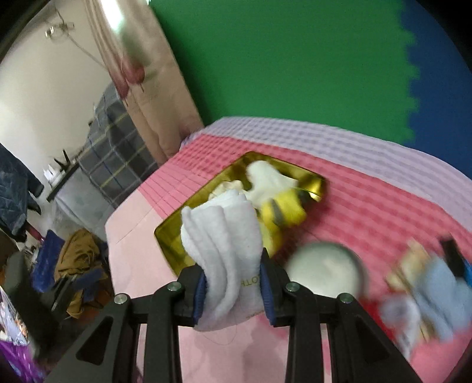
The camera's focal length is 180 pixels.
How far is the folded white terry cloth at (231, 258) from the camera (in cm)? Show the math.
Real size ≈ 3.7 cm
Edge pixels: (197, 264), (261, 254)
Size in the image = sqrt((261 - 197)^2 + (264 - 254)^2) = 65 px
Depth = focal length * real size / size in the image = 180 * 3.7 / 65 = 10.2 cm
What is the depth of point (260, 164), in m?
0.300
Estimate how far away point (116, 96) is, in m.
0.687
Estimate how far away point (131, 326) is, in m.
0.053
